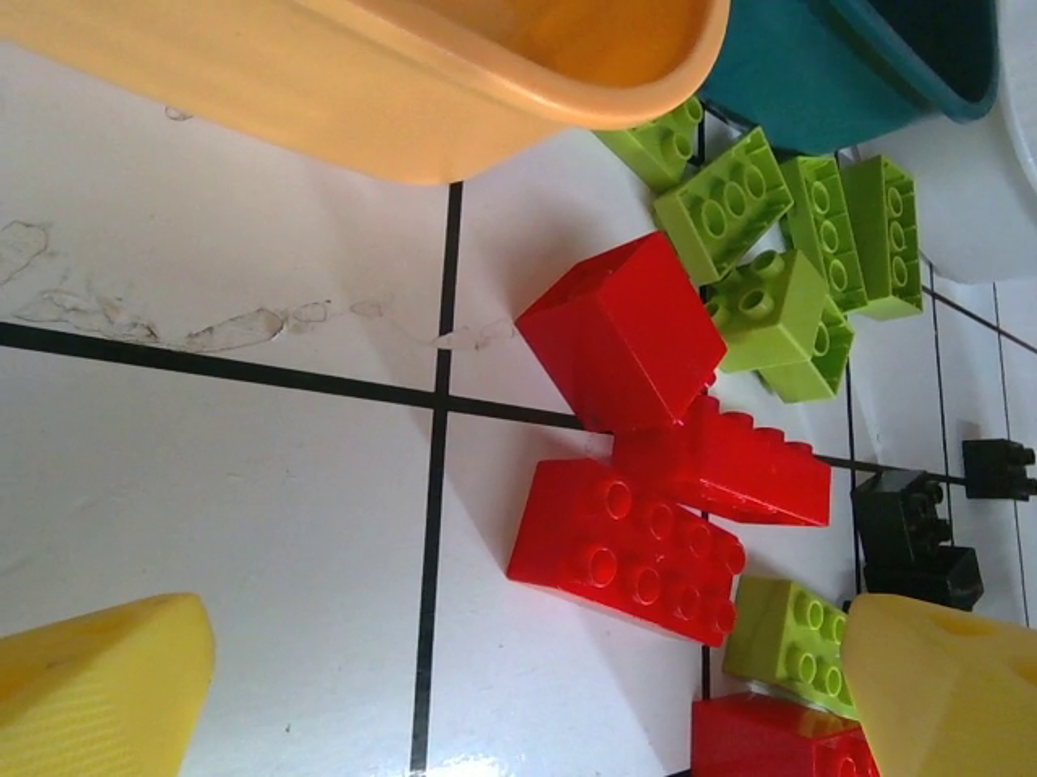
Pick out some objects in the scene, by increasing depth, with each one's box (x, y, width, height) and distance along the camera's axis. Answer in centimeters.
- orange plastic container: [0, 0, 729, 183]; 10.1 cm
- red toy brick: [507, 460, 238, 186]; 14.9 cm
- red toy brick: [517, 231, 209, 201]; 14.9 cm
- red toy brick: [612, 395, 219, 131]; 16.4 cm
- red toy brick: [692, 694, 186, 83]; 18.0 cm
- green toy brick: [706, 251, 122, 121]; 19.4 cm
- green toy brick: [723, 576, 134, 144]; 19.4 cm
- teal plastic container: [700, 0, 300, 154]; 19.8 cm
- green toy brick: [595, 97, 108, 97]; 20.0 cm
- green toy brick: [655, 128, 137, 157]; 21.3 cm
- green toy brick: [760, 298, 94, 105]; 21.4 cm
- black toy brick: [864, 546, 120, 66]; 24.2 cm
- black toy brick: [852, 471, 99, 97]; 25.2 cm
- green toy brick: [781, 157, 87, 155]; 25.5 cm
- green toy brick: [841, 157, 83, 164]; 26.5 cm
- white plastic container: [860, 0, 177, 283]; 27.3 cm
- black toy brick: [962, 439, 75, 61]; 33.5 cm

